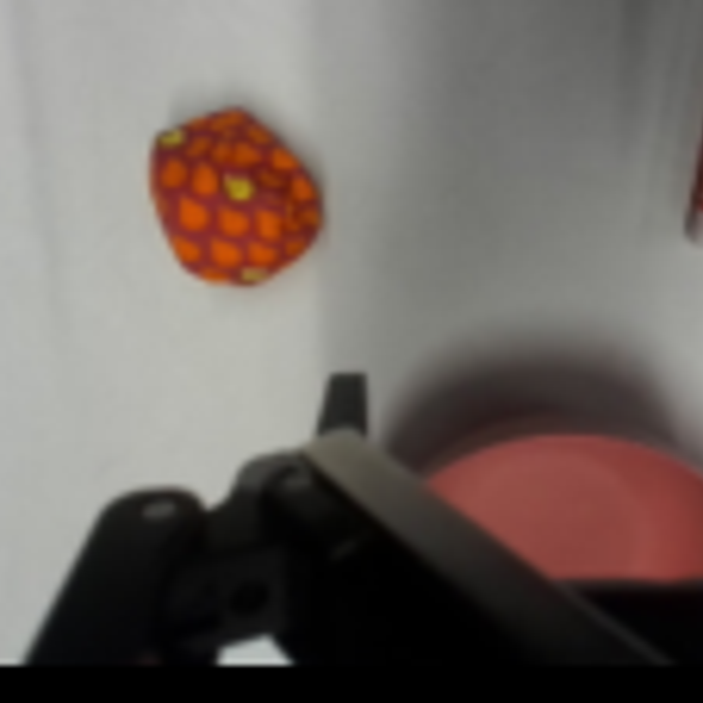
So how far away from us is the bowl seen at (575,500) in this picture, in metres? 0.355 metres
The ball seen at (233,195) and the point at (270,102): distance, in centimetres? 6.2 centimetres
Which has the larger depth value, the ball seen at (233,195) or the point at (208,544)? The ball seen at (233,195)
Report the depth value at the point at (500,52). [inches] 11.7 inches
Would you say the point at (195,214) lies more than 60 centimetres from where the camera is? No
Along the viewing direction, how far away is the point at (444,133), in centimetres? 31.2 centimetres
